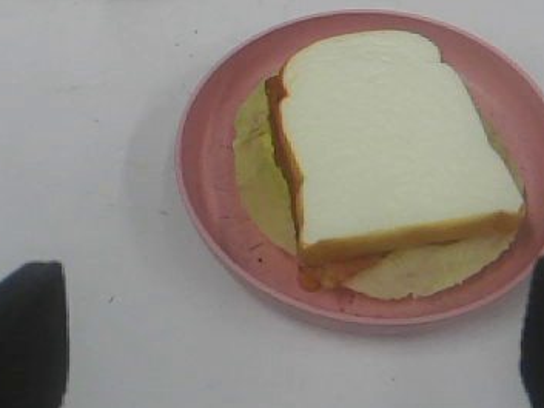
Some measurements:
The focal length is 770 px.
* **relative depth the spot at [164, 6] wrt the round pink plate near [216, 179]:** 9.5 centimetres
* **Euclidean the sandwich near [389, 147]–the round pink plate near [216, 179]:** 10.1 centimetres
* **the spot at [515, 302] / the spot at [62, 316] distance:** 31.3 centimetres
* **real distance the spot at [526, 142] to the spot at [279, 130]:** 14.1 centimetres
* **extra depth of the spot at [515, 302] over the spot at [62, 316]:** 27.1 centimetres
